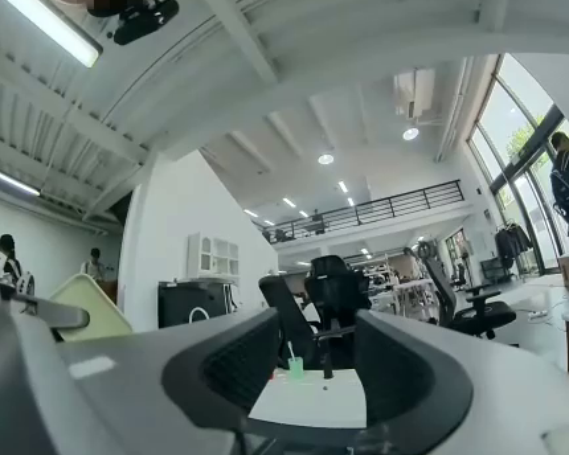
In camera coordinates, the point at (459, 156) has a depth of 4.36 meters.
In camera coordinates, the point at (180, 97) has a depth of 1.53 meters.
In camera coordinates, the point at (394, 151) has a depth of 5.89 meters.
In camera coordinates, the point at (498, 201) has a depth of 3.31 meters.
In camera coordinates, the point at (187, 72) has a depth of 1.31 meters.
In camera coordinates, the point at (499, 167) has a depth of 2.92 meters.
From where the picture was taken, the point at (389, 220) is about 5.70 meters away.
